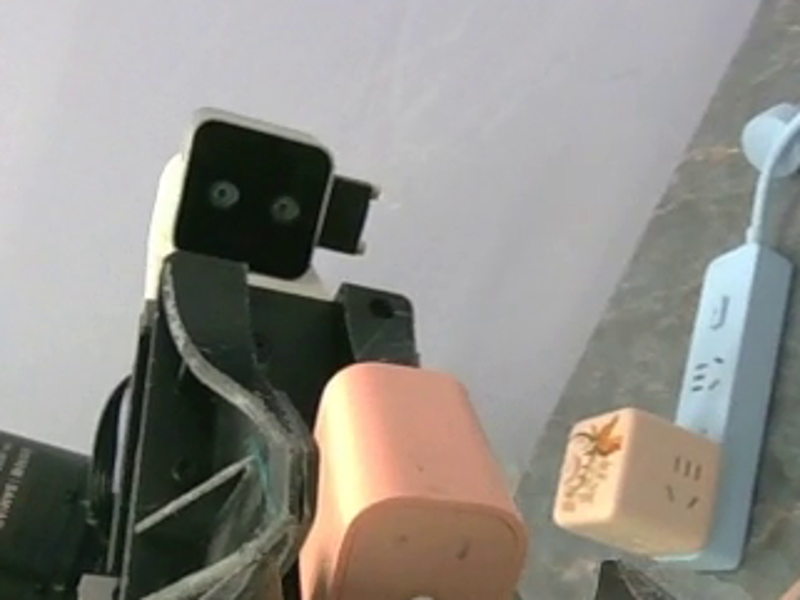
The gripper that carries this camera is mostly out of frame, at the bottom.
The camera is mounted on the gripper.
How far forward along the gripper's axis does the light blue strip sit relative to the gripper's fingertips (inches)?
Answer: 9.8
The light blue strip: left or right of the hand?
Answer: right
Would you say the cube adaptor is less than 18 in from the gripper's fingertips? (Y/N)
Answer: Y
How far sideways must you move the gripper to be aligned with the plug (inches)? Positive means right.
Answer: -0.2
